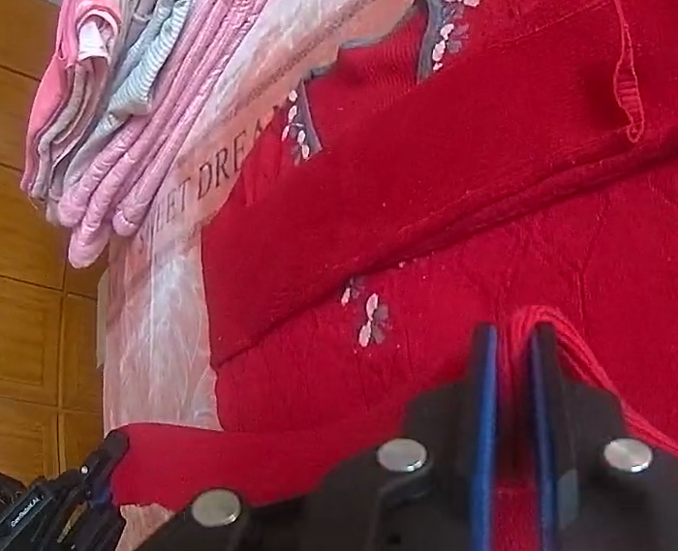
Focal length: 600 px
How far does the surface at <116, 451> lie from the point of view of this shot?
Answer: ~364 millimetres
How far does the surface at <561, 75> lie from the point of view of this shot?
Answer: ~261 millimetres
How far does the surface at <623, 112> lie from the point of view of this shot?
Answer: ~229 millimetres
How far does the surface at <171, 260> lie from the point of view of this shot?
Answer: ~678 millimetres
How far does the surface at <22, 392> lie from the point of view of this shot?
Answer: ~1690 millimetres
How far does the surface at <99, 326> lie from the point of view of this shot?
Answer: ~1800 millimetres
